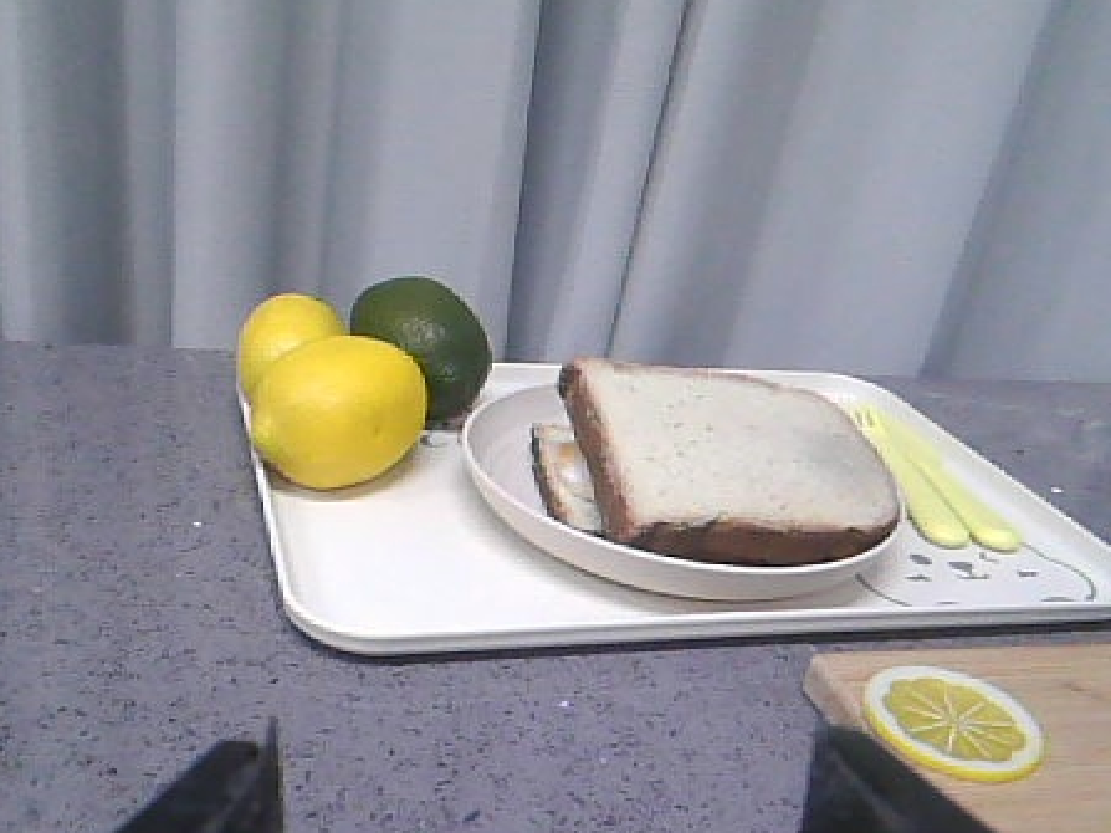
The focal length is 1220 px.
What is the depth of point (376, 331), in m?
0.558
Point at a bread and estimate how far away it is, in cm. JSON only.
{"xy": [724, 468], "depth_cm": 48.6}
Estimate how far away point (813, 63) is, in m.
0.704
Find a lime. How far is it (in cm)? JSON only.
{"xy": [416, 314], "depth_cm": 56.3}
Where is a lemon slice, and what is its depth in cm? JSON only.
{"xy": [945, 719], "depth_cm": 40.4}
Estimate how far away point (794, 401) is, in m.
0.537
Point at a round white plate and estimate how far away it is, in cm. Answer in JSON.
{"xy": [498, 426], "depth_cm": 57.0}
